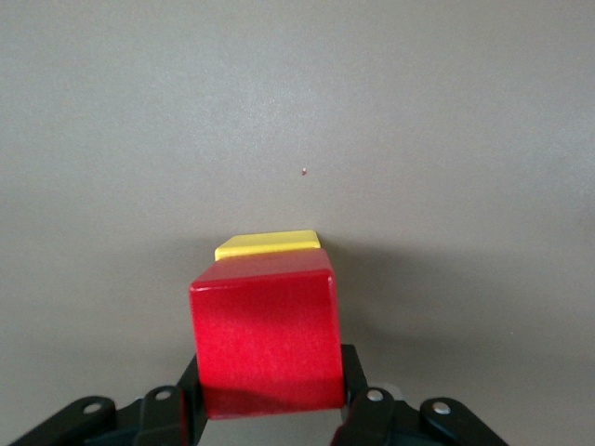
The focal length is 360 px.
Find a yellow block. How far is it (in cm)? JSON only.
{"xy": [268, 243], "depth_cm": 17.3}
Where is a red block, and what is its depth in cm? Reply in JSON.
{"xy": [265, 335], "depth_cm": 11.9}
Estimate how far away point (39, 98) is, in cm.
20.6
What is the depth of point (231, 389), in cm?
12.0
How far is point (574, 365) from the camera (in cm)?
22.4
